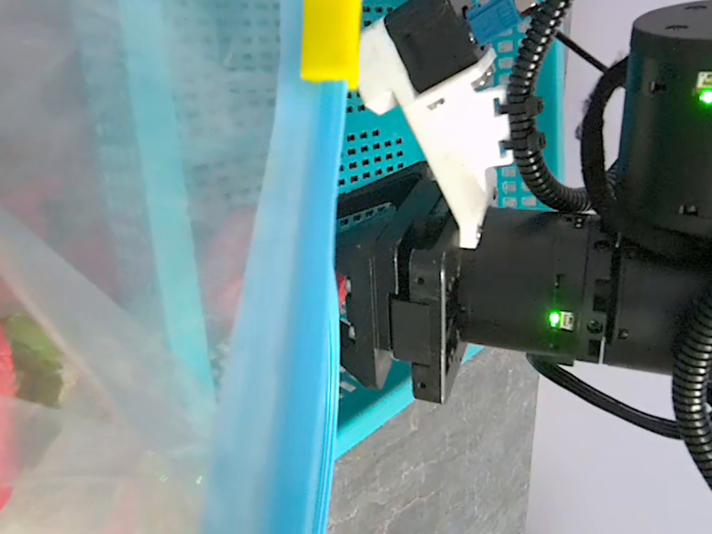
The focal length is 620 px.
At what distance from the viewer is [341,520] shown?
1.547 feet

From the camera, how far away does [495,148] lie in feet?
0.823

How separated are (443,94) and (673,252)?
0.310ft

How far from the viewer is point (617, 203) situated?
0.786 feet

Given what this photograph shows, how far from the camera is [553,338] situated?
9.99 inches

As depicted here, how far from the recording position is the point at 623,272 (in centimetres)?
24.0

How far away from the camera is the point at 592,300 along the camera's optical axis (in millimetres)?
244

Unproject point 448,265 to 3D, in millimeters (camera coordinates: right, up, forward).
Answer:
(33, 1, 240)

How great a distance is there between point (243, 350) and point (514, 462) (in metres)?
0.692

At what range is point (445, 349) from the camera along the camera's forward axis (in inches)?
9.86

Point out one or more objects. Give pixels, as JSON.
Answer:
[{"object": "light-blue zipper", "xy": [283, 335]}]

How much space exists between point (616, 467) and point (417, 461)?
33.8cm

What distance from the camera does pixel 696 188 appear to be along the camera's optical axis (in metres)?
0.212

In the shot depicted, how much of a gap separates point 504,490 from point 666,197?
21.91 inches

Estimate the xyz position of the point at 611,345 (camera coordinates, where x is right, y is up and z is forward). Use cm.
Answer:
(9.3, -2.7, 24.8)
